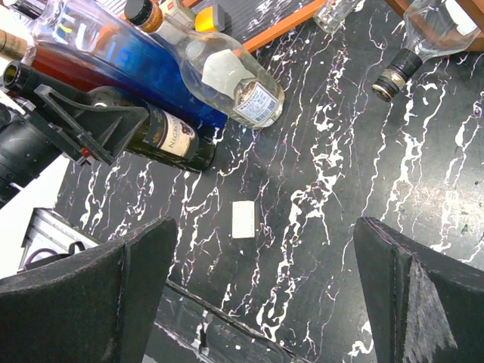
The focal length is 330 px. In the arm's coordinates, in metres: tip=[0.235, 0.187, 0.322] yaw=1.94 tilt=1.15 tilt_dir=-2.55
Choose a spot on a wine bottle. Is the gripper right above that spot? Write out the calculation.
Wine bottle: pixel (227, 79)
Spot straight below the gripper: (384, 246)
Error right in the image: about -0.150 m
Error up in the image: about 0.203 m
Image right, in the arm's axes = (cos(yaw), sin(yaw)) = (cos(1.94), sin(1.94)) = (-0.361, 0.933)
Image up, in the arm's axes = (-sin(yaw), cos(yaw)) = (-0.933, -0.361)
Move = error right * image right + error up * image up = -0.150 * (-0.361, 0.933) + 0.203 * (-0.933, -0.361) = (-0.135, -0.213) m
Target = tip + move = (0.235, 0.187) + (-0.135, -0.213) = (0.100, -0.026) m
Length of the move = sqrt((-0.135)^2 + (-0.213)^2) = 0.252 m
Lined up (within 0.02 m)? 0.252 >= 0.02, so no
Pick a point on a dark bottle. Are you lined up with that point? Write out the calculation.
Dark bottle: pixel (167, 141)
Spot straight below the gripper: (384, 246)
Error right in the image: about -0.262 m
Error up in the image: about 0.148 m
Image right, in the arm's axes = (cos(yaw), sin(yaw)) = (cos(1.94), sin(1.94)) = (-0.361, 0.933)
Image up, in the arm's axes = (-sin(yaw), cos(yaw)) = (-0.933, -0.361)
Move = error right * image right + error up * image up = -0.262 * (-0.361, 0.933) + 0.148 * (-0.933, -0.361) = (-0.044, -0.298) m
Target = tip + move = (0.235, 0.187) + (-0.044, -0.298) = (0.191, -0.111) m
Length of the move = sqrt((-0.044)^2 + (-0.298)^2) = 0.301 m
Lined up (within 0.02 m)? 0.301 >= 0.02, so no
